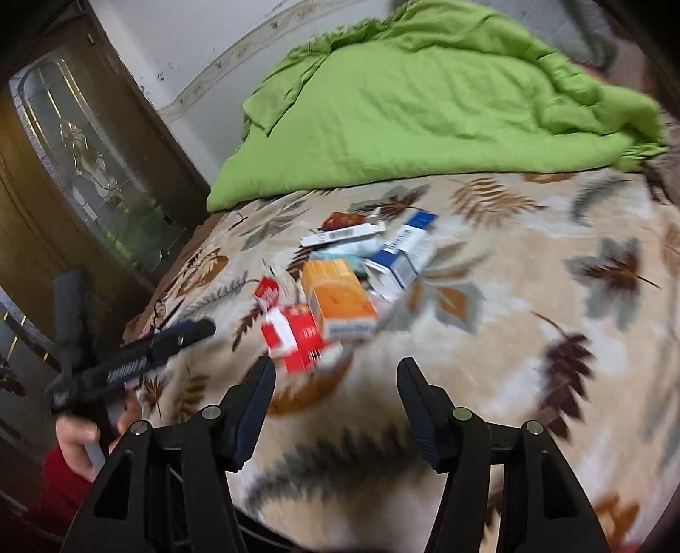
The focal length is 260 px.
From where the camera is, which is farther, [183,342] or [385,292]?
[385,292]

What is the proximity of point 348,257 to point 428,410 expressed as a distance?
0.24 meters

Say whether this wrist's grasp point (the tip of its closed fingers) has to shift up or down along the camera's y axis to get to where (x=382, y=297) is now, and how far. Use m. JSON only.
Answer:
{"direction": "up", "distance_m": 0.032}

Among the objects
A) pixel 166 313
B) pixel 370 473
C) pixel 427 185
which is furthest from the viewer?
pixel 166 313

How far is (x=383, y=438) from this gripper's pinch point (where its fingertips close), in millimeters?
109

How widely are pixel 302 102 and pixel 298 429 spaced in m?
0.67

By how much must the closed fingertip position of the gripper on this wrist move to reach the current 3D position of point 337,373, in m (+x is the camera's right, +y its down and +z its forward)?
(0.001, 0.042, 0.123)

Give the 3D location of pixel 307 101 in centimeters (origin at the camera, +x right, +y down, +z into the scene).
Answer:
(-6.7, -46.6, 50.6)

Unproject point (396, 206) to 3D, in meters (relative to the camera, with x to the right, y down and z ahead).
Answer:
(0.101, -0.144, 0.407)

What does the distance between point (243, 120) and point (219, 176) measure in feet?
0.68

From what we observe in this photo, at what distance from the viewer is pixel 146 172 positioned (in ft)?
2.69

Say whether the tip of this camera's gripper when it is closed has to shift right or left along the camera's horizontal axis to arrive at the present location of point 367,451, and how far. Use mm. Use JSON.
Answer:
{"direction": "right", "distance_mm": 26}

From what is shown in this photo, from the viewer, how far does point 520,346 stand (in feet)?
0.61

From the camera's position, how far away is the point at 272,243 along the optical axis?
456 millimetres

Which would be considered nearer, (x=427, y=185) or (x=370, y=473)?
(x=370, y=473)

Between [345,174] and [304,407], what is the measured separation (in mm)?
451

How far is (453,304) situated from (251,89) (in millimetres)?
1048

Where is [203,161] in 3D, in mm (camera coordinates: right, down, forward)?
(-644, -646, 1043)

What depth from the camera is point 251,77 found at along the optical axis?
2.307 feet

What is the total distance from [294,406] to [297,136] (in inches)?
22.37

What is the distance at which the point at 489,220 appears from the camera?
0.981 ft

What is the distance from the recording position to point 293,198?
0.58m

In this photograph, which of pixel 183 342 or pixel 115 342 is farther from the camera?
pixel 115 342

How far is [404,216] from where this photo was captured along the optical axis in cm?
38.1

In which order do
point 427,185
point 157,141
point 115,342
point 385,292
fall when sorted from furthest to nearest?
point 157,141 → point 115,342 → point 427,185 → point 385,292

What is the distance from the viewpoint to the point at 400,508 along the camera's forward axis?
0.15 metres

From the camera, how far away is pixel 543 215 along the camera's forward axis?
0.26m
